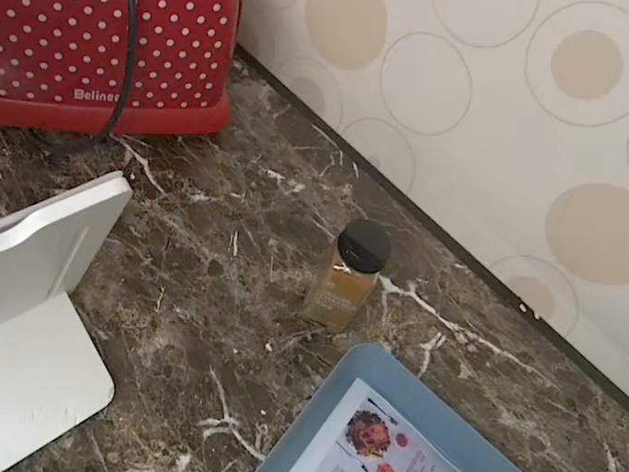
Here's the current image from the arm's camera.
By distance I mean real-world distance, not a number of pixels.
Question: What is the direct line distance between the spot at 128,355 and the spot at 189,408?
Answer: 65 mm

Question: What is the direct line distance between the spot at 314,93 and the spot at 413,41?
Answer: 144 mm

Question: What is the direct line distance between the spot at 497,210 and the spot at 255,376?
Answer: 325 mm

Question: Which sits closer to the camera, the spot at 255,376 or the spot at 314,93, in this frame?
Answer: The spot at 255,376

Question: Which one's further back, the spot at 128,355 or the spot at 413,41?
Answer: The spot at 413,41

Question: Does the spot at 582,101 appear deeper in the image than the spot at 497,210? Write 1 for yes and 0 for no.
Answer: 0

